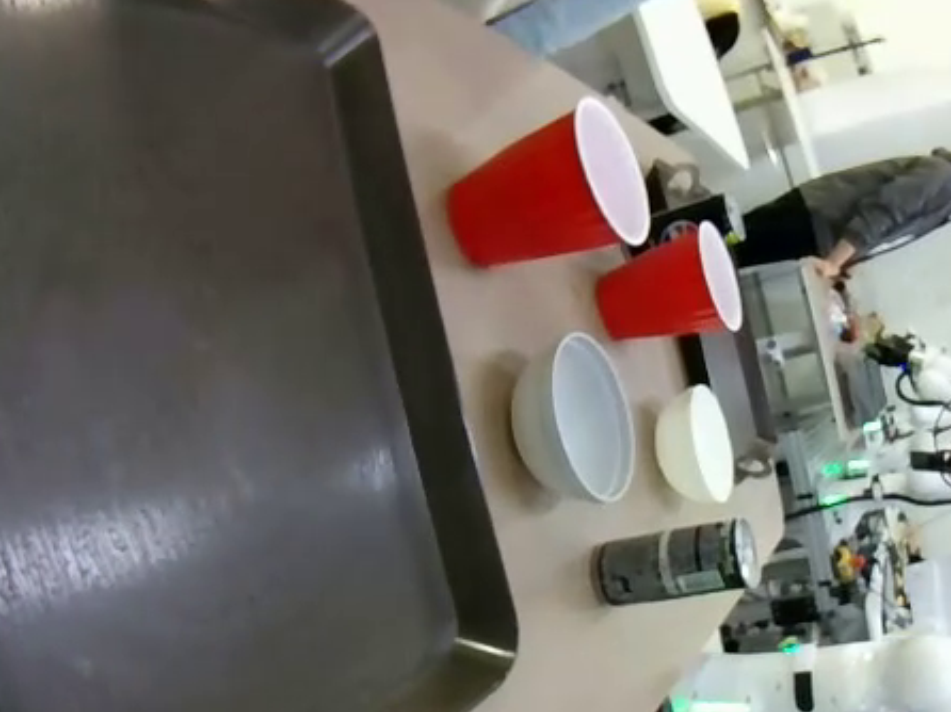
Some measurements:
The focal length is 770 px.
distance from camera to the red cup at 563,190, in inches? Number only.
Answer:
16.6
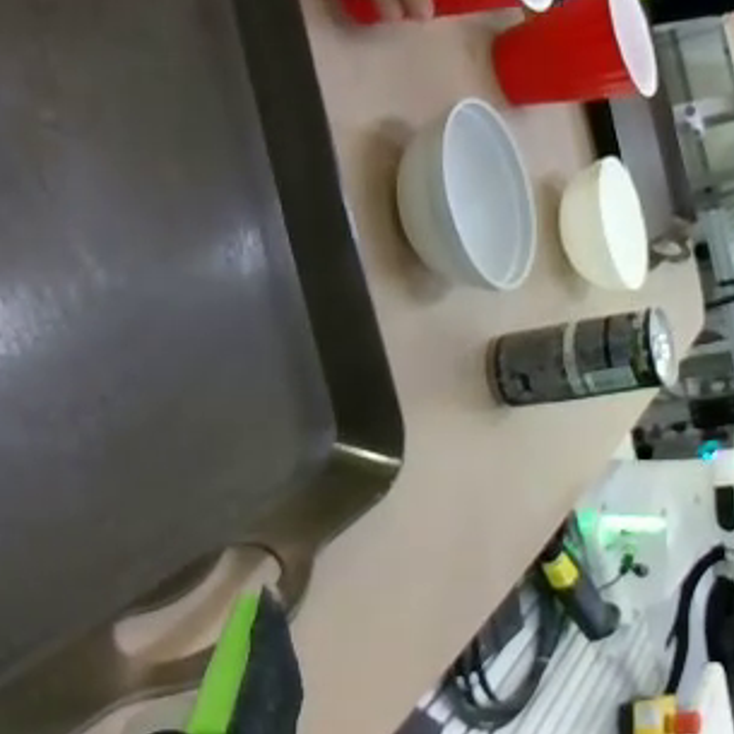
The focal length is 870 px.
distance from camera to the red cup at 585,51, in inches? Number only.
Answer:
22.7
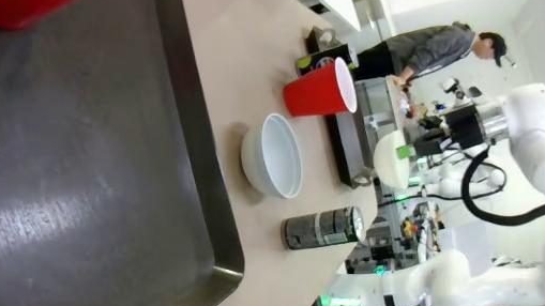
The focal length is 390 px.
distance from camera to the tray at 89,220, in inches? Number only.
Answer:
11.4
